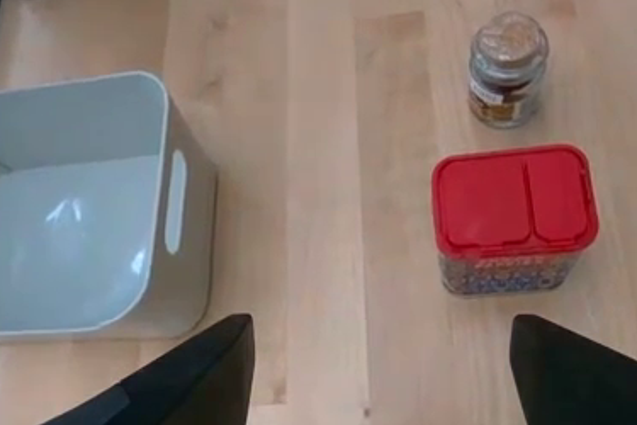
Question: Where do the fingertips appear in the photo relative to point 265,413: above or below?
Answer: The fingertips appear above point 265,413 in the photo.

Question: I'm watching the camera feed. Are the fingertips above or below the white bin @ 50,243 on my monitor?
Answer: In the frame, the fingertips are below the white bin @ 50,243.

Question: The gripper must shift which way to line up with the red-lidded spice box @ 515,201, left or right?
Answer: I'm going with right.

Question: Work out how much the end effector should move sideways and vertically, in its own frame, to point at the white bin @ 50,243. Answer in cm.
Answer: It's 20.1 cm left and 6.6 cm down.

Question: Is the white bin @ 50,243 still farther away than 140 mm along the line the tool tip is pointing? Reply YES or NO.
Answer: YES

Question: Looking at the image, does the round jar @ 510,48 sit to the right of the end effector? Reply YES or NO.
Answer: YES

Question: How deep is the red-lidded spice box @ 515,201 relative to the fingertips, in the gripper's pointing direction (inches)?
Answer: Something like 5.0 in.

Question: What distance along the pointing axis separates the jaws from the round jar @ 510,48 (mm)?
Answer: Estimated 199 mm.

